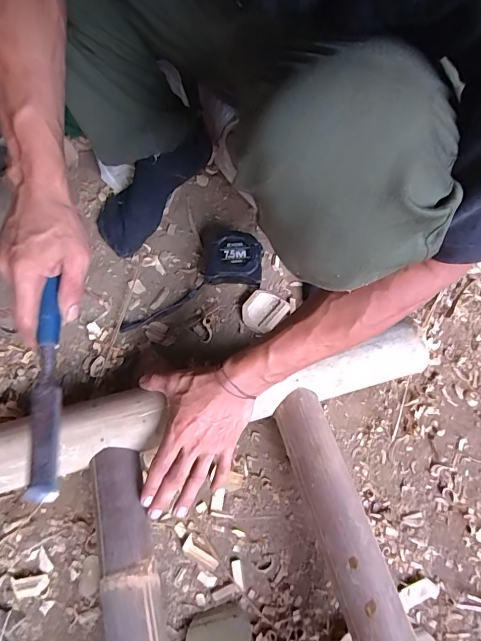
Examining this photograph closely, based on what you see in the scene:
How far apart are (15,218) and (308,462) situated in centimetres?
37.8

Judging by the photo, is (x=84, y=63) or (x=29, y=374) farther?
(x=29, y=374)

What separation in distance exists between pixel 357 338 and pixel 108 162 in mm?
441

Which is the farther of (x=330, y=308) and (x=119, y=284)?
(x=119, y=284)

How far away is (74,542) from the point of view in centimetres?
45.8

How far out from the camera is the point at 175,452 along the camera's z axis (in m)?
0.41

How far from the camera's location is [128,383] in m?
0.53

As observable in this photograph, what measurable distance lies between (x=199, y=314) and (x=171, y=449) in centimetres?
22.3

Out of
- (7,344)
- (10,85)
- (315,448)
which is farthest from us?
(7,344)

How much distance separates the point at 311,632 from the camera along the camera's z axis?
43.8 cm

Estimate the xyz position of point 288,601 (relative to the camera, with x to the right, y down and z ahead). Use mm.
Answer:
(55, 326, 447)

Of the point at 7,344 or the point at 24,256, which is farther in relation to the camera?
the point at 7,344

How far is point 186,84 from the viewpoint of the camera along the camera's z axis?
2.237ft

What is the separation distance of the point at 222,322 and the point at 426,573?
1.333 feet

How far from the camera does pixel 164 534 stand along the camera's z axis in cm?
46.7

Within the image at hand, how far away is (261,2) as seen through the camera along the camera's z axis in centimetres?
27.1

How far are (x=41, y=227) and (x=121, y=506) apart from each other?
0.29 meters

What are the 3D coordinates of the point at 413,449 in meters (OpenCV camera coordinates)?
(0.232, 0.172, 0.516)

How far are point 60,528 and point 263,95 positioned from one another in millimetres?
506

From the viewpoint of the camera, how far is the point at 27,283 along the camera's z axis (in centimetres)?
32.8

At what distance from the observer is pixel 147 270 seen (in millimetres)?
601

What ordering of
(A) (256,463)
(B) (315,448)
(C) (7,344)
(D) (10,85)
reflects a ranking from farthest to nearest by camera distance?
(C) (7,344), (A) (256,463), (B) (315,448), (D) (10,85)

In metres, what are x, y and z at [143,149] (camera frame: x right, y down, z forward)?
(-0.135, -0.239, 0.540)
